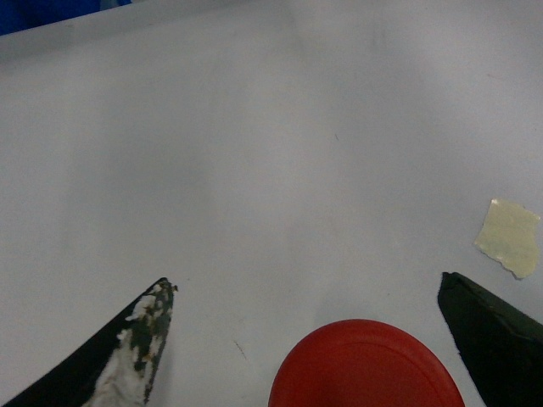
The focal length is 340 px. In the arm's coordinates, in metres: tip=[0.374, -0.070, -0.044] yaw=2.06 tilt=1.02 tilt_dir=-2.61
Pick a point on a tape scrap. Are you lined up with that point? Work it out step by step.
Tape scrap: at (510, 237)
Spot straight below the gripper: (312, 319)
Gap right in the image ≈ 0.091 m
Gap up in the image ≈ 0.032 m
Image right, in the arm's axes = (cos(yaw), sin(yaw)) = (cos(2.06), sin(2.06)) = (-0.470, 0.883)
Image up, in the arm's axes = (-sin(yaw), cos(yaw)) = (-0.883, -0.470)
Move = gap right · image right + gap up · image up = 0.091 · (-0.470, 0.883) + 0.032 · (-0.883, -0.470) = (-0.071, 0.065) m
Goal = tip + move = (0.374, -0.070) + (-0.071, 0.065) = (0.303, -0.005) m
Distance to move = √((-0.071)² + 0.065²) = 0.096 m
Lined up (within 0.02 m)? 0.096 ≥ 0.02, so no
